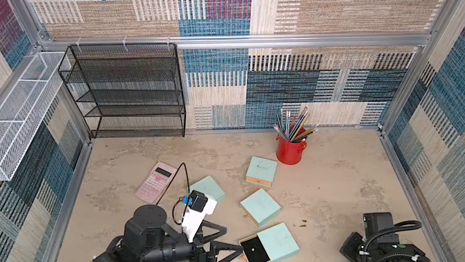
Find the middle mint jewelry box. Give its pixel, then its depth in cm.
(260, 207), 97.6 cm
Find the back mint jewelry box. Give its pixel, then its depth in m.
(260, 171), 1.073 m
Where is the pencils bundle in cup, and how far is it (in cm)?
(294, 130), 109.0 cm
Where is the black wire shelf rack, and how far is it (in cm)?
(128, 87), 110.8 cm
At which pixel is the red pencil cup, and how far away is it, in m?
(289, 153), 1.112 m
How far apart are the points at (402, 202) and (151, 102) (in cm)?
93.9
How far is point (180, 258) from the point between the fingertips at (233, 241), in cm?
12.5
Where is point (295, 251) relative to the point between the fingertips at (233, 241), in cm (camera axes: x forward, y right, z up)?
24.2, 18.6, -9.3
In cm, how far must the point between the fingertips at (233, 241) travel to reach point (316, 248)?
39.3
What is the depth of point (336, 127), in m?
1.275
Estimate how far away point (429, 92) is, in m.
0.999
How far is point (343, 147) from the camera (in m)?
1.177
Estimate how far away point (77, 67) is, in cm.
98.1
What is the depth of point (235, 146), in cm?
119.1
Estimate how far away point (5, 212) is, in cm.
80.7
